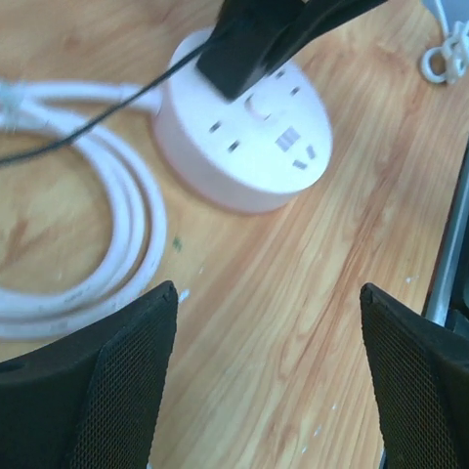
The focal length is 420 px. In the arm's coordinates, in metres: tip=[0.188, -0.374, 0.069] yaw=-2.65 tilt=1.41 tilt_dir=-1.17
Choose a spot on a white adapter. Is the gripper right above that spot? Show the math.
White adapter: pixel (246, 147)
Spot straight below the gripper: (202, 332)
Error right in the image ≈ 0.001 m
Error up in the image ≈ 0.086 m
Image right, in the arm's axes = (cos(yaw), sin(yaw)) = (cos(-2.65), sin(-2.65)) = (-0.882, -0.472)
Image up, in the arm's axes = (-sin(yaw), cos(yaw)) = (0.472, -0.882)
Move = error right · image right + error up · image up = 0.001 · (-0.882, -0.472) + 0.086 · (0.472, -0.882) = (0.040, -0.076) m
New position = tip + move = (0.188, -0.374) + (0.040, -0.076) = (0.228, -0.450) m
Length of the move = √(0.040² + (-0.076)²) = 0.086 m
Lined up (within 0.02 m)? 0.086 ≥ 0.02, so no
